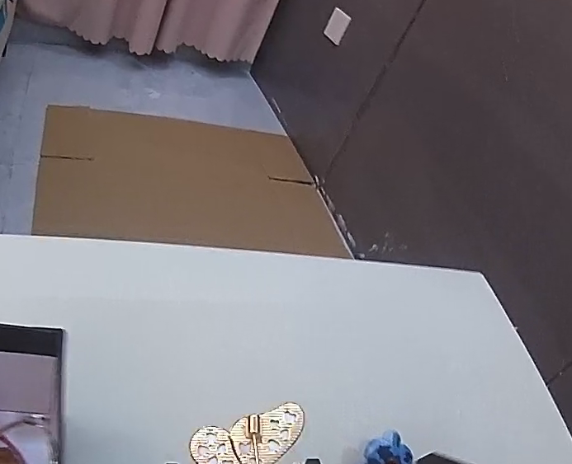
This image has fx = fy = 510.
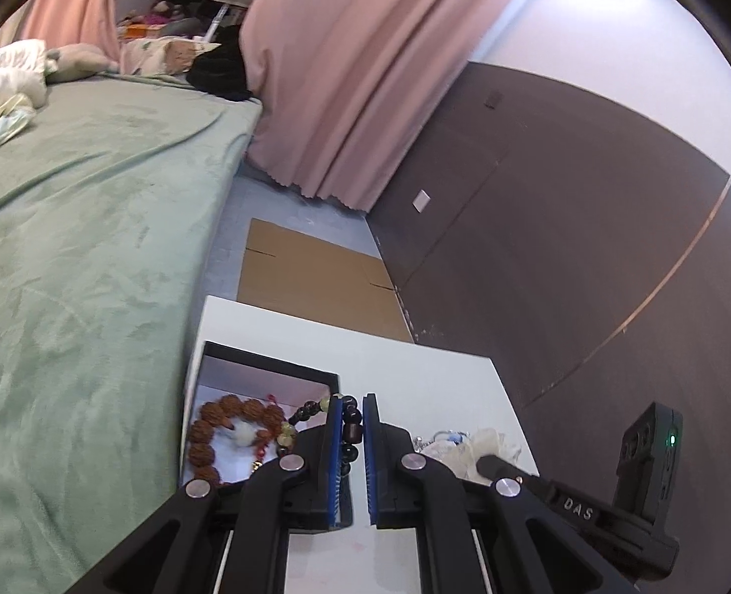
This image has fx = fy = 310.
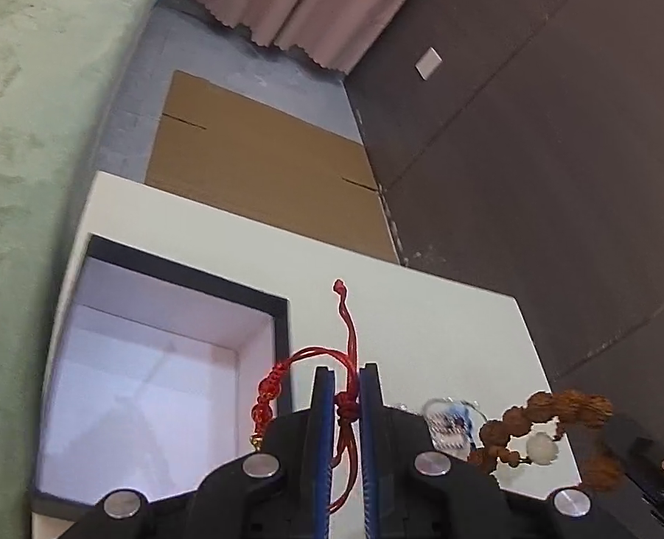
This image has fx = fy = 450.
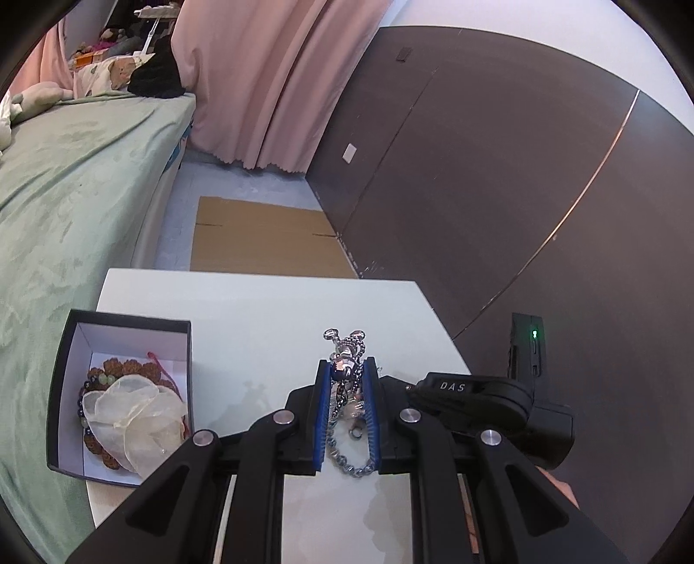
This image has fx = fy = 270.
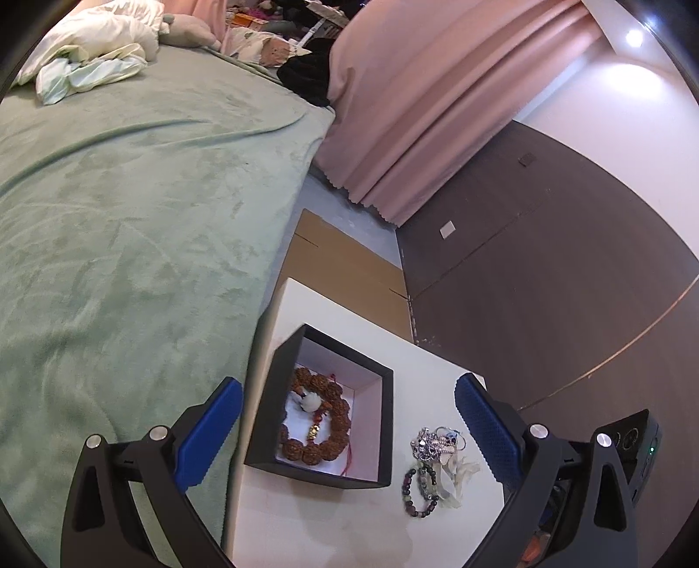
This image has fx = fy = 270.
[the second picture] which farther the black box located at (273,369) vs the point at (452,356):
the point at (452,356)
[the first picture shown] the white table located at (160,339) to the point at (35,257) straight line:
8.3 centimetres
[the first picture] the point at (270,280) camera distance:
30.6 centimetres
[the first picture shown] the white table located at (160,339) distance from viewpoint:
24.2 centimetres
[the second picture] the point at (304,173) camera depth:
151.6 centimetres
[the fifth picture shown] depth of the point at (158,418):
15.0 centimetres
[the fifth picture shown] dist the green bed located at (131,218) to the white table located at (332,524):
36.7 centimetres
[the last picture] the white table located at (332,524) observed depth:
17.8 centimetres
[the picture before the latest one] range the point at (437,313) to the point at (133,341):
79.0 centimetres
